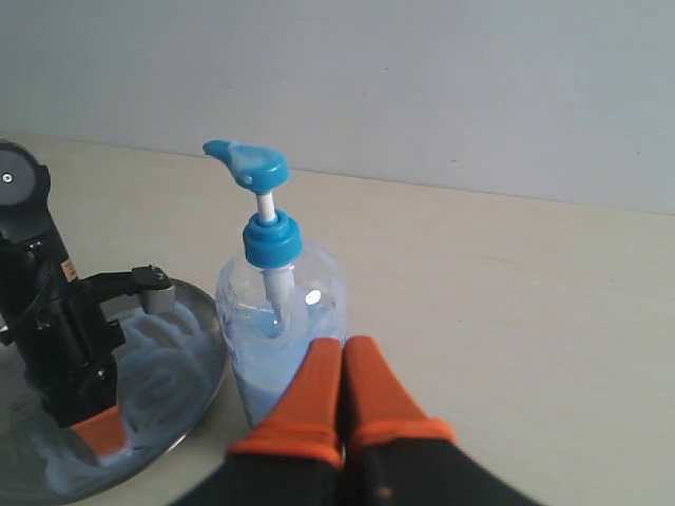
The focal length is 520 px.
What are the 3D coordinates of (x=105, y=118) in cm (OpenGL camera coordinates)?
(-38.7, 19.2, -88.1)

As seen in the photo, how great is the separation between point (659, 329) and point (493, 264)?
0.551ft

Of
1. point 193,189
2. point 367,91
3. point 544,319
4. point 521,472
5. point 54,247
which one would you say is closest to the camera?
point 54,247

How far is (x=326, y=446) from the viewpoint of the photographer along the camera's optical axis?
75mm

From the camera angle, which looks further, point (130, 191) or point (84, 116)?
point (84, 116)

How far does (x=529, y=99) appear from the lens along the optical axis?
60.3cm

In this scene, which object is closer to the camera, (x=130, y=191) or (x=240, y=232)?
(x=240, y=232)

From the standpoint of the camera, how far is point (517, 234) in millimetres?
627

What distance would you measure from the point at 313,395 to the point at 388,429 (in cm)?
1.6

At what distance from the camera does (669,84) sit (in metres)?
0.542

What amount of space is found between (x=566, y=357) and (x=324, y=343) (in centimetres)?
43.5

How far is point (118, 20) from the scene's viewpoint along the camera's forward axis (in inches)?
29.34

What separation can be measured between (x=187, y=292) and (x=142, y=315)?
5.1cm

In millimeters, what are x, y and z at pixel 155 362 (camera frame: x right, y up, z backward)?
(-178, -128, -515)

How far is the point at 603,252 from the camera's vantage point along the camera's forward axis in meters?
0.588

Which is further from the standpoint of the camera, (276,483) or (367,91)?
(367,91)

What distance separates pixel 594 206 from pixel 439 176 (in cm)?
19.6

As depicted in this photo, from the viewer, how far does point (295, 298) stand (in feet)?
1.052

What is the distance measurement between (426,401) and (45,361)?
0.300 m

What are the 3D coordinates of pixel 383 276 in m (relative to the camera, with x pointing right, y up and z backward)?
(0.054, -0.050, -0.589)

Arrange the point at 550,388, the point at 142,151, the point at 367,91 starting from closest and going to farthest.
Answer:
1. the point at 550,388
2. the point at 367,91
3. the point at 142,151

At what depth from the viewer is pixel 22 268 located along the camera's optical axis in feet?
1.113

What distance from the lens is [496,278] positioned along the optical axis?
569mm
